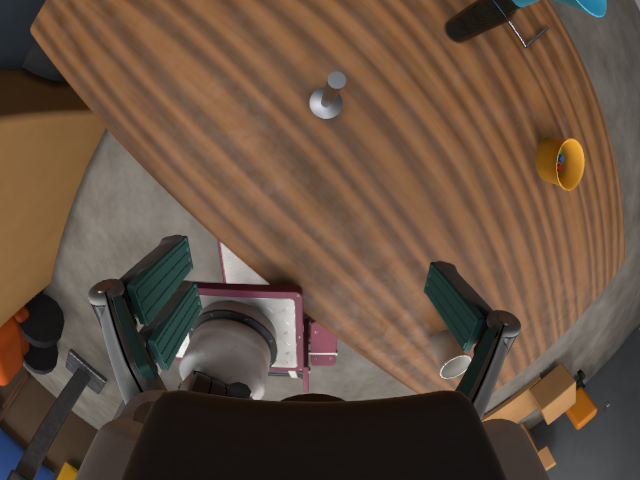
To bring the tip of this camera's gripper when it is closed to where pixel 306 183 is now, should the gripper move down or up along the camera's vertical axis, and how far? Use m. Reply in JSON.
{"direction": "up", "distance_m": 0.109}

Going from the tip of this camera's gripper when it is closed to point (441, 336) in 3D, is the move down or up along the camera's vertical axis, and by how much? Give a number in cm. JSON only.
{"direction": "down", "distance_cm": 20.0}

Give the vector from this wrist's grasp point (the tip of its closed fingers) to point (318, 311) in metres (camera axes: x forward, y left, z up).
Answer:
(0.389, -0.001, -0.123)

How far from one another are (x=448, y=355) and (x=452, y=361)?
66 millimetres

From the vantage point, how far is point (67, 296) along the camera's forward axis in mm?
1519

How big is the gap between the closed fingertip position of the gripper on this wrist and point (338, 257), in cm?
34.7

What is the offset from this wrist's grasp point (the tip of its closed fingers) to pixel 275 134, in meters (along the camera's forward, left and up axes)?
(0.260, 0.064, 0.182)

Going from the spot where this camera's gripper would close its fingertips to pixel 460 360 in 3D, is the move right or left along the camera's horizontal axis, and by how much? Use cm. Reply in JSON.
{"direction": "right", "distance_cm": 32.3}

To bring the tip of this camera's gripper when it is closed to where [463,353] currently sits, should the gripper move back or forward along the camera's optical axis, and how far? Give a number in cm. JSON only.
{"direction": "forward", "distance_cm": 34.6}

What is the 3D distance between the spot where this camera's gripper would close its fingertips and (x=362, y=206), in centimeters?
32.7

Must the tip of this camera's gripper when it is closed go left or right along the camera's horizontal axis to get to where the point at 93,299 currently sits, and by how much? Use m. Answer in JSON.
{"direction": "left", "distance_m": 0.071}

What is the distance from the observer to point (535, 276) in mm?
515

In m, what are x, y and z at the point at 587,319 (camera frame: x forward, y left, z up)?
(1.838, -2.966, -0.881)

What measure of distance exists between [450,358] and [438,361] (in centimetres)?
4.1

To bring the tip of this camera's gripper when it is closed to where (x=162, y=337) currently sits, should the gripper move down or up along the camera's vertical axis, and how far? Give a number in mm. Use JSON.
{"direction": "down", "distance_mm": 21}

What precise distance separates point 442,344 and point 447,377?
79 mm

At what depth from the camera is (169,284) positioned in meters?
0.102

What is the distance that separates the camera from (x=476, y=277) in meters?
0.505

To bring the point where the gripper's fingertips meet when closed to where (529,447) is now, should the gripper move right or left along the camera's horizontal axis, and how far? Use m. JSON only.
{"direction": "right", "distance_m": 0.041}

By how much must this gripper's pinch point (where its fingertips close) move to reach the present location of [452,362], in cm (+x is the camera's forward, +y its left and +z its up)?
(39.6, -31.1, -26.5)
